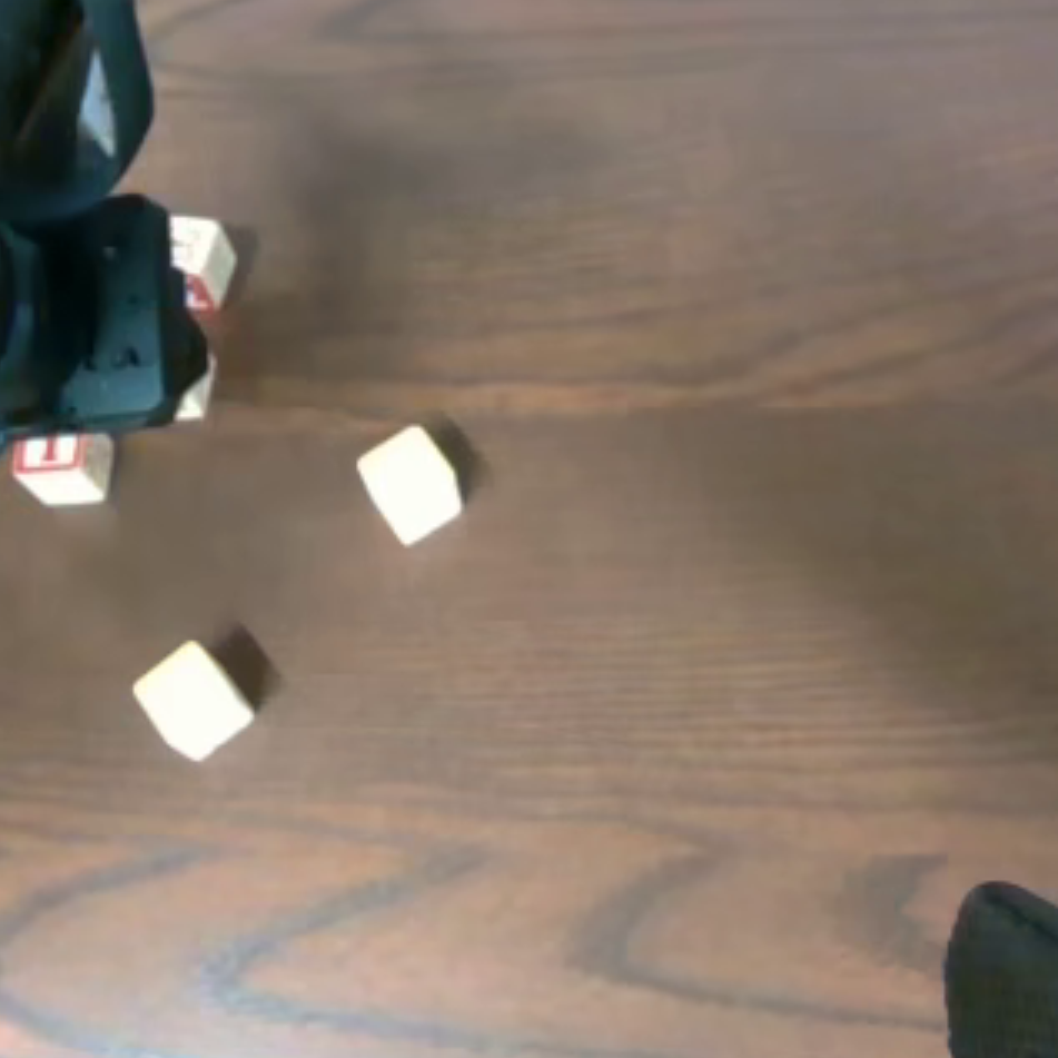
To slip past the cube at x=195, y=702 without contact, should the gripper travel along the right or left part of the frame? right
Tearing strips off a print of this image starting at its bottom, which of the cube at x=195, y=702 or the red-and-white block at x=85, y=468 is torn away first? the cube
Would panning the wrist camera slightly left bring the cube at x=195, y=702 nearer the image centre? yes
